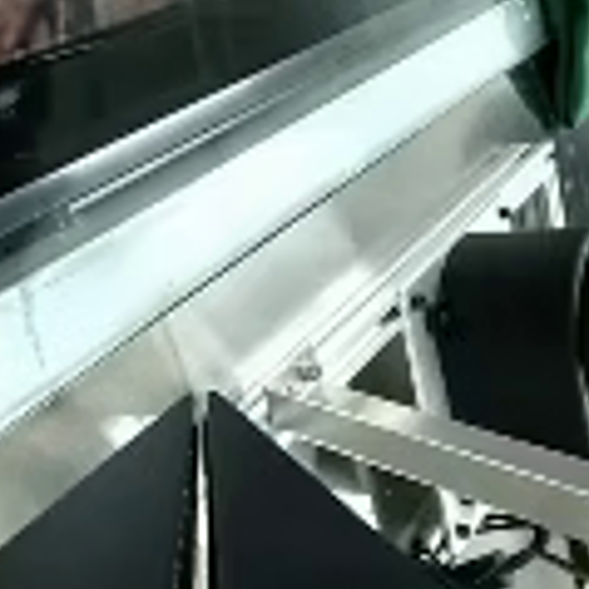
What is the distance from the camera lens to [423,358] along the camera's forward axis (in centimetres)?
60.6

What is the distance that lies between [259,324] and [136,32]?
13.8cm

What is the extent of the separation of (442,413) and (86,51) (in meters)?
0.283

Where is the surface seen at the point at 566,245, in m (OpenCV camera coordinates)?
(0.135, -0.025, 0.606)

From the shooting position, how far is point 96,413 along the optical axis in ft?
1.393

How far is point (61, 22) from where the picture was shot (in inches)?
16.96

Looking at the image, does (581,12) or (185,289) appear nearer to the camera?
(185,289)

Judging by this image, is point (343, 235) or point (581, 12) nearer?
point (343, 235)

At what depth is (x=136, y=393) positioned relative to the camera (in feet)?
1.457

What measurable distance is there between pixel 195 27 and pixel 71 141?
0.320ft

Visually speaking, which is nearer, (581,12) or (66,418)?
(66,418)

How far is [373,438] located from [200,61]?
0.588 feet

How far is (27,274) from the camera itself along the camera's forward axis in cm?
39.4

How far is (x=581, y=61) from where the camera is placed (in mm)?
833

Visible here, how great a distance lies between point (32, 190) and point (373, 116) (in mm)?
245

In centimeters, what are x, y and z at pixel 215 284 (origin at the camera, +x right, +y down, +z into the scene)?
(-3.3, -0.4, 49.3)

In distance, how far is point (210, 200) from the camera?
1.606 ft

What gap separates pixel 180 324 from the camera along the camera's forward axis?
469 mm

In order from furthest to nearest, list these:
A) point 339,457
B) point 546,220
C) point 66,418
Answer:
1. point 546,220
2. point 339,457
3. point 66,418

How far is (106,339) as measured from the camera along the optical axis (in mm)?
425

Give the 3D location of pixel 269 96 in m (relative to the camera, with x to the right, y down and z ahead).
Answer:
(-0.011, -0.092, 0.551)

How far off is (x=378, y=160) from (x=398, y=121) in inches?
1.12

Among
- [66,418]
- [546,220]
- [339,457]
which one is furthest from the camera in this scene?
[546,220]
